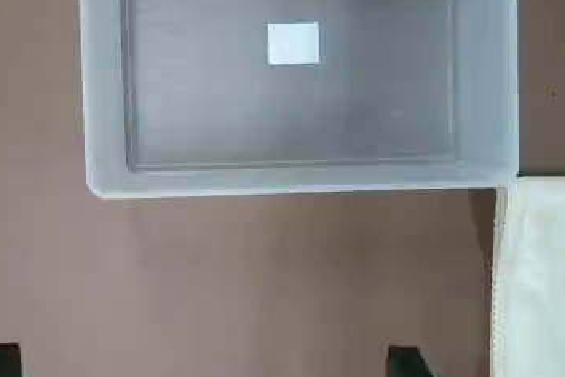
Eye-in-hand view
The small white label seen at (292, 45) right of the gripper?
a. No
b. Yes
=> b
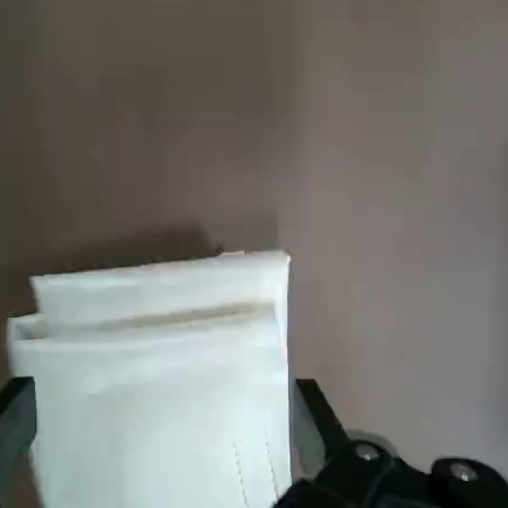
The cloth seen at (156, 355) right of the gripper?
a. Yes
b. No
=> b
